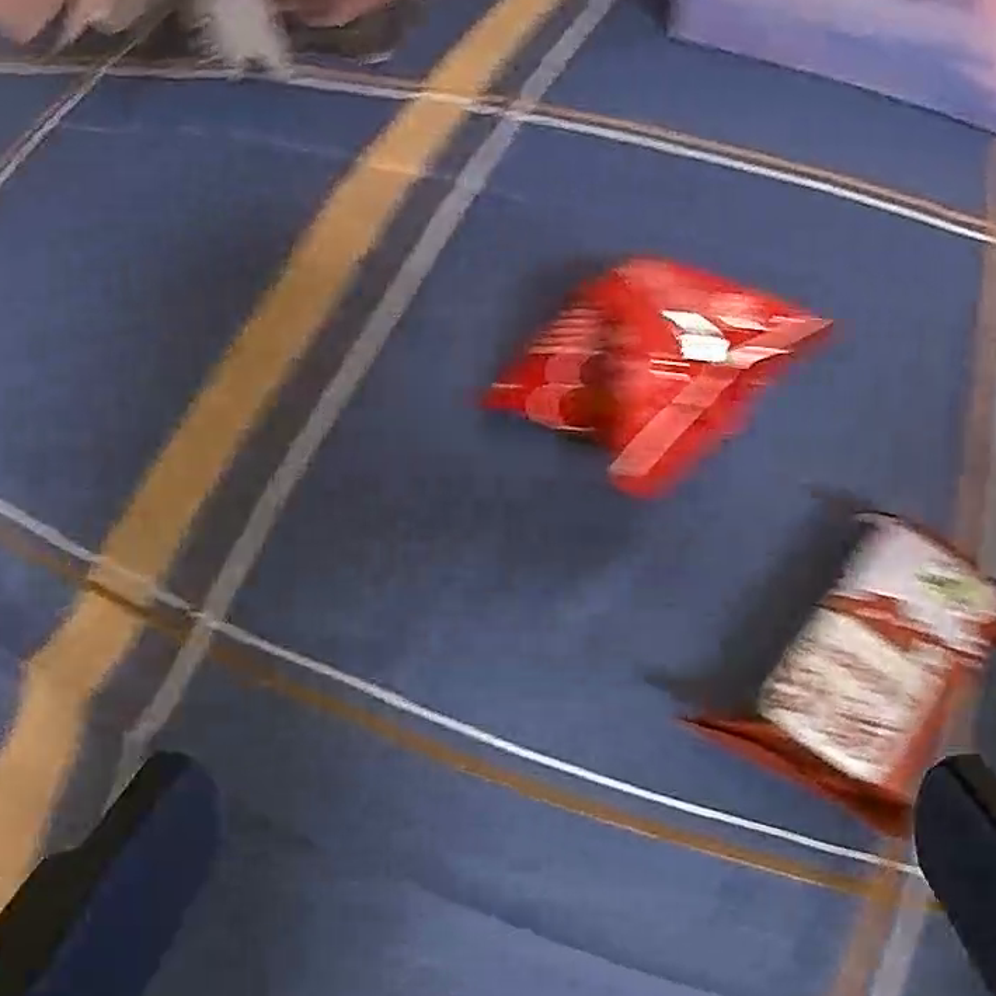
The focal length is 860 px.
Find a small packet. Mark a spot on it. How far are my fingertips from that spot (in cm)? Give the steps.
Where the fingertips would meet: pixel (558, 742), depth ~ 13.1 cm
Small packet: pixel (653, 362), depth ~ 20.3 cm
Forward = object depth - fingertip depth = 20.3 - 13.1 = 7.2 cm
Right of the fingertips ~ 2.2 cm
Down from the fingertips ~ -7.2 cm
Total distance = sqrt(forward**2 + right**2 + down**2) = sqrt(7.2**2 + 2.2**2 + (-7.2)**2) = 10.4 cm
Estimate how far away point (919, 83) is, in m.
0.305
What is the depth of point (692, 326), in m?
0.204
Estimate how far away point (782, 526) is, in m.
0.231
